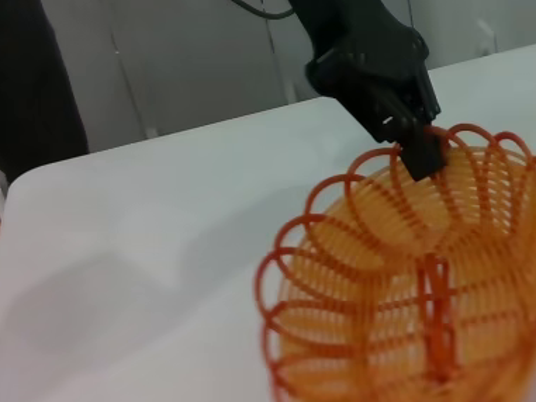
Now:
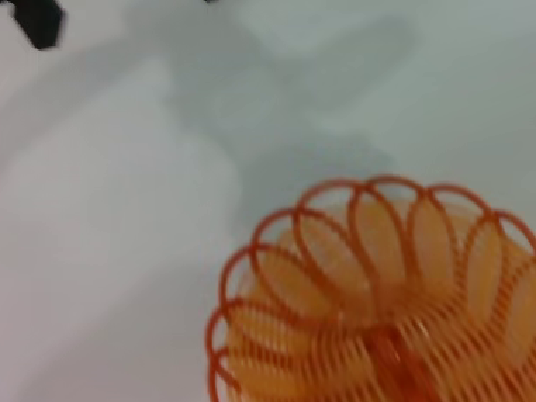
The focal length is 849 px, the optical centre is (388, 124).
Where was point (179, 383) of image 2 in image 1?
out of view
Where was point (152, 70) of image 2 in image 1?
hidden
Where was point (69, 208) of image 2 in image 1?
[205, 340]
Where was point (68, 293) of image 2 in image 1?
out of view
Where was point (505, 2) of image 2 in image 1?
out of view
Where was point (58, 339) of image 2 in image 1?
out of view
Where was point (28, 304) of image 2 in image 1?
out of view
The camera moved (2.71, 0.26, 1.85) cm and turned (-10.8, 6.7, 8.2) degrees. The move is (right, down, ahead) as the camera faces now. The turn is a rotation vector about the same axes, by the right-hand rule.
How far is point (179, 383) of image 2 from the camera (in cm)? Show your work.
Same point in image 1: out of view, so can't triangulate
Estimated depth ~ 38.4 cm
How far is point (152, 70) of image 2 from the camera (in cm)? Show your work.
Same point in image 1: hidden, so can't triangulate
Estimated depth ~ 58.8 cm
